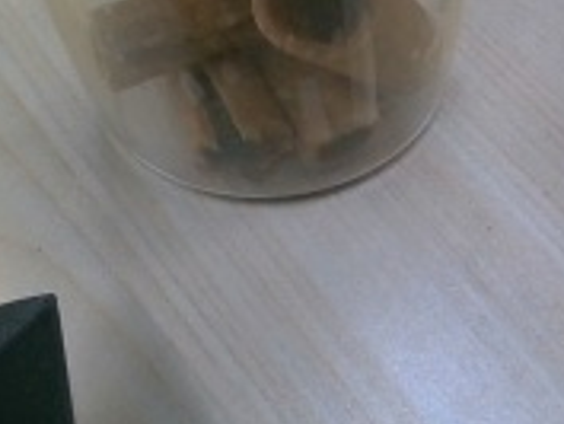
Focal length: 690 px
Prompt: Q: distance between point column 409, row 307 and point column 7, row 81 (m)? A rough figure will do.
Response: about 0.09 m

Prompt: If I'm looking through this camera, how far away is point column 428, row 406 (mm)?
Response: about 95 mm

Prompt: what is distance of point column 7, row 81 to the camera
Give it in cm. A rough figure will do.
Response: about 13 cm

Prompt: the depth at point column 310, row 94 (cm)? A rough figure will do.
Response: about 10 cm

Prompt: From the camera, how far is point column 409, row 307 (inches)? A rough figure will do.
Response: about 4 in

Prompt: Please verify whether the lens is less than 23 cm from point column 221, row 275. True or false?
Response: true

